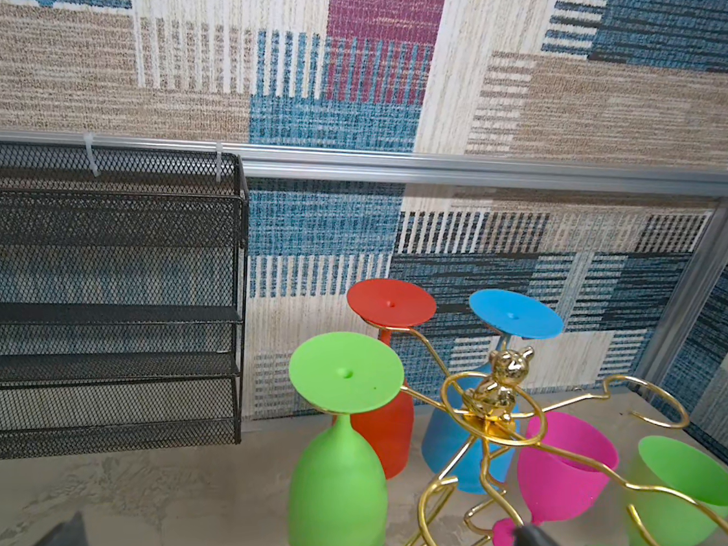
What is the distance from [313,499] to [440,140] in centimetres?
45.0

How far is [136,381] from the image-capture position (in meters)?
0.539

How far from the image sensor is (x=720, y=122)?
0.741 m

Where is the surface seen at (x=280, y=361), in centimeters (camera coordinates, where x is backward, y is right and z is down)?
(-66.0, -13.4, 12.8)

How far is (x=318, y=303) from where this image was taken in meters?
0.645

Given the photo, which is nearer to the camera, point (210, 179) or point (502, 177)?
point (210, 179)

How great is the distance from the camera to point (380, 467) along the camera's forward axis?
1.074ft

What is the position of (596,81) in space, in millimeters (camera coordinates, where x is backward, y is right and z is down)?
(-640, 296, -232)

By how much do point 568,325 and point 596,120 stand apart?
33.1cm

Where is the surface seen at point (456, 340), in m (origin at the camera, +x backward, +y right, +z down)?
(-0.763, 0.148, 0.108)

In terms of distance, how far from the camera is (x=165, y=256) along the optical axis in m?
0.515

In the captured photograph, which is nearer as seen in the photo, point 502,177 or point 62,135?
point 62,135

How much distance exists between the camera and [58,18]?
1.306 feet

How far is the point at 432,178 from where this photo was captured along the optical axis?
558mm

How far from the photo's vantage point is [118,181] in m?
0.442

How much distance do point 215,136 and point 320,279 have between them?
23.3cm

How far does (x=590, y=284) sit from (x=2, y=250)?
0.876m

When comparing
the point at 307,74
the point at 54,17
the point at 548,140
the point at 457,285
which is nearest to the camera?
the point at 54,17

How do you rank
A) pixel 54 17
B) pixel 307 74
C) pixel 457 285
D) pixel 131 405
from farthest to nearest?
pixel 457 285 → pixel 131 405 → pixel 307 74 → pixel 54 17

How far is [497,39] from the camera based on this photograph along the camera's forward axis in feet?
1.859

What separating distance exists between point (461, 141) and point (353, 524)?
468 millimetres

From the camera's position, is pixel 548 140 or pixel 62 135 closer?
pixel 62 135

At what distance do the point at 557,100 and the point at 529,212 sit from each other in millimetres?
147
